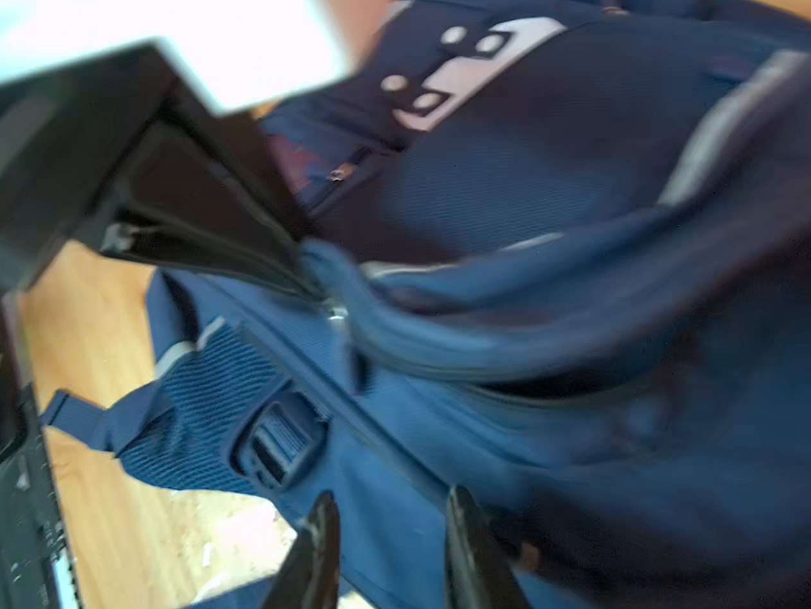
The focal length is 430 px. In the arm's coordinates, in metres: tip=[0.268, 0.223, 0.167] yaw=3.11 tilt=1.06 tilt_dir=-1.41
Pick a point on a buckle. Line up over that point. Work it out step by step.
Buckle: at (279, 442)
Going straight down, the gripper lands at: (484, 532)
Error right in the picture ≈ -0.079 m
Error up in the picture ≈ 0.033 m
Picture right, in the arm's axes = (cos(yaw), sin(yaw)) = (cos(3.11), sin(3.11)) = (-1.000, 0.032)
Picture up, in the arm's axes = (-sin(yaw), cos(yaw)) = (-0.032, -1.000)
Move = error right · picture right + error up · picture up = -0.079 · (-1.000, 0.032) + 0.033 · (-0.032, -1.000) = (0.078, -0.036) m
New position = tip + move = (0.268, 0.223) + (0.078, -0.036) = (0.346, 0.187) m
Distance to move = √(0.078² + (-0.036)²) = 0.086 m
Lined up before moving (within 0.02 m)? 0.086 ≥ 0.02, so no
